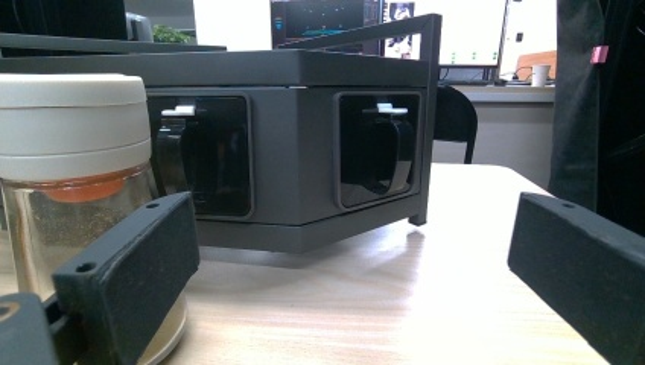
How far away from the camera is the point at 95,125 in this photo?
118mm

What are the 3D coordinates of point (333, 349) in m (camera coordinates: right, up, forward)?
(0.006, -0.085, 0.169)

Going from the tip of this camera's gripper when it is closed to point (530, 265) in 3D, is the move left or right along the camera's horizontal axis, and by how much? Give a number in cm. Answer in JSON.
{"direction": "right", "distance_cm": 4.8}

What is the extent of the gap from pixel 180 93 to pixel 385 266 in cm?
18.6

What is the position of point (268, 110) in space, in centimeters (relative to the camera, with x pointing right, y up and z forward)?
(-3.2, 4.4, 20.0)

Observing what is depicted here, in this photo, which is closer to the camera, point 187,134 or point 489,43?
point 187,134

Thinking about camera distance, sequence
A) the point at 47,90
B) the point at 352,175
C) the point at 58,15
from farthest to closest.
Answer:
the point at 58,15 → the point at 352,175 → the point at 47,90

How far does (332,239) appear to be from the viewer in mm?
232

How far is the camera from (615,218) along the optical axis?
3.863 ft

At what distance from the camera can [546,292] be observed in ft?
0.274

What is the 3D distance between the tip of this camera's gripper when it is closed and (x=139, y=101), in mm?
94

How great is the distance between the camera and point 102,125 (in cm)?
12.0

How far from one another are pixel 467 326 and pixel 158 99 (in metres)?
0.230

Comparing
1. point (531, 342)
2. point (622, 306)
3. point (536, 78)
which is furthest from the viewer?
point (536, 78)

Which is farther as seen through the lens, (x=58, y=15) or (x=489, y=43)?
(x=489, y=43)

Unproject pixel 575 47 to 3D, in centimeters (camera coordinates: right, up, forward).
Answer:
(89.7, 47.7, 116.2)

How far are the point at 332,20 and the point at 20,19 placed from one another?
4.515ft

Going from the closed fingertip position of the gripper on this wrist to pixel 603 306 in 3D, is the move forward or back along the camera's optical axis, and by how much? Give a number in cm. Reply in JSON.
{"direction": "back", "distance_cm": 4.4}

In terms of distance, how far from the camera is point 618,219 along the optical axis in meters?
1.171

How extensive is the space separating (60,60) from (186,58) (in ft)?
0.266

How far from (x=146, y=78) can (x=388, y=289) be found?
0.208 metres

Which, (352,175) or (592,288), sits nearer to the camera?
(592,288)

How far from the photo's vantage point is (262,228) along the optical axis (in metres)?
0.221

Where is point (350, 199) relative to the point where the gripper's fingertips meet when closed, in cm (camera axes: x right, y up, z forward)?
(1.1, -0.6, 12.2)

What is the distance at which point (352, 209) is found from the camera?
23.8 cm

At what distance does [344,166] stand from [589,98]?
129.9 cm

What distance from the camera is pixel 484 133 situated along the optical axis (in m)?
1.602
